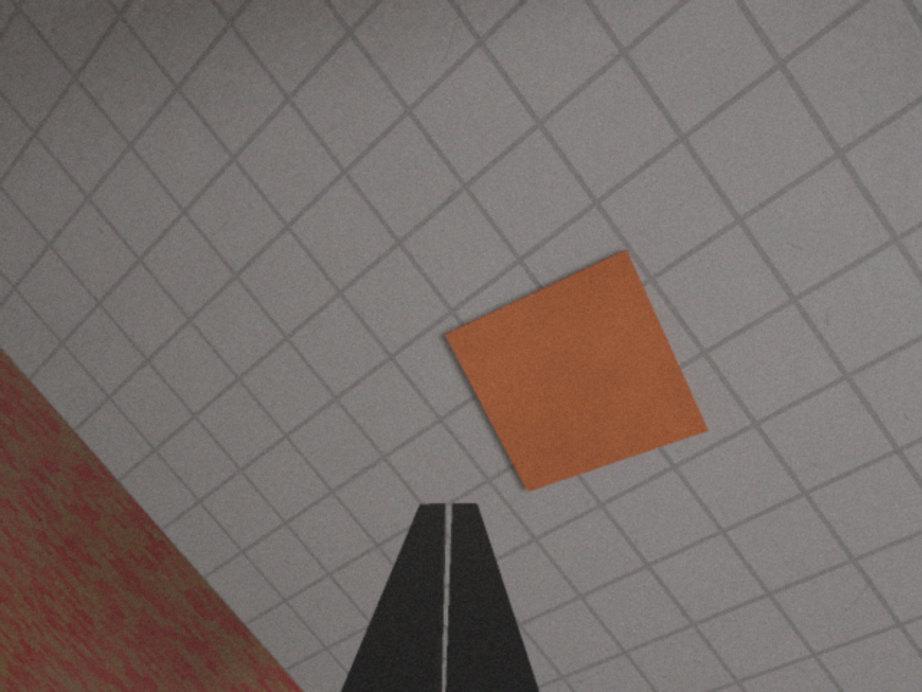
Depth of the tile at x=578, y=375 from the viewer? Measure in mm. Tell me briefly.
Its depth is about 283 millimeters.
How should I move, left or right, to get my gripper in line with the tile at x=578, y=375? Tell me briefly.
Going by the photo, right.
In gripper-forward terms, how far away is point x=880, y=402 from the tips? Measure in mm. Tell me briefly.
156 millimeters ahead.
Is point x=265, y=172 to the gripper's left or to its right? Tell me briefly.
I'm going with left.
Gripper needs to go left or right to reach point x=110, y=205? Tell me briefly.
Left, I think.
